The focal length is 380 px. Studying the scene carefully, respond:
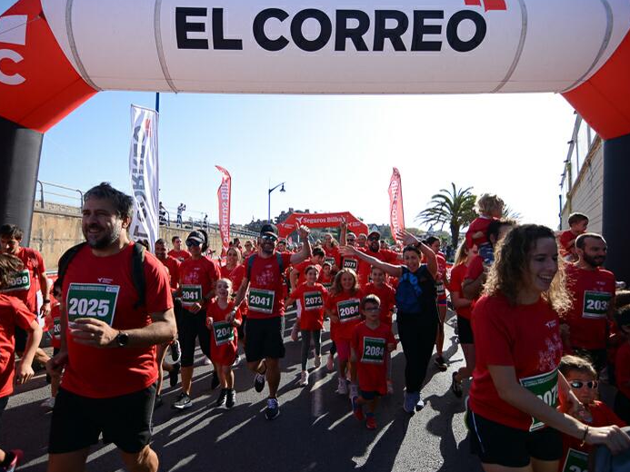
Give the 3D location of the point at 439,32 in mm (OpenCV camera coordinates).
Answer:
(1469, -2417, 4537)

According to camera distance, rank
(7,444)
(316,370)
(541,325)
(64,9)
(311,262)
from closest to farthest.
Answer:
(541,325) < (7,444) < (64,9) < (316,370) < (311,262)

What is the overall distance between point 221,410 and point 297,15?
484 centimetres

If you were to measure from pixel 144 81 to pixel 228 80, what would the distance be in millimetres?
1103

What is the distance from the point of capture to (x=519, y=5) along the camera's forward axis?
4520 millimetres

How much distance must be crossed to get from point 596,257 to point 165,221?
20.3 meters

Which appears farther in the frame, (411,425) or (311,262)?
(311,262)

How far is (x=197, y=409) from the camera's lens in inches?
182

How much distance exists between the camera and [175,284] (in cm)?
621

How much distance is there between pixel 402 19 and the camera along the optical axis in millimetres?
4499

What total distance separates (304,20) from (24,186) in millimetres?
4183

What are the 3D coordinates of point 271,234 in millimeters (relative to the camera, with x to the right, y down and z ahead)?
(-574, -17, 4927)

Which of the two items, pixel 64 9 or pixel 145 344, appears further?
pixel 64 9

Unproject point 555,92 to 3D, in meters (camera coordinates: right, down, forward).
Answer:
(3.20, -1.92, 5.18)

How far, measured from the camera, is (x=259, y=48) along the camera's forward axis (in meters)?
4.53

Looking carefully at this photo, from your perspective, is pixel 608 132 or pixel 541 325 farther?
pixel 608 132

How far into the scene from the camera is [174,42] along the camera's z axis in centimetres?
445

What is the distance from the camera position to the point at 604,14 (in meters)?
4.55

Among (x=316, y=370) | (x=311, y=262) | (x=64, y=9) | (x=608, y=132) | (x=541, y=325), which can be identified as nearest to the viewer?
(x=541, y=325)

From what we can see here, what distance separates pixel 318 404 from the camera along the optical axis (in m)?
4.85

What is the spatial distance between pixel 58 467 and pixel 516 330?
8.66 ft

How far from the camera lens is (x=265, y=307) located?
4.79 m

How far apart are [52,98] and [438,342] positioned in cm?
665
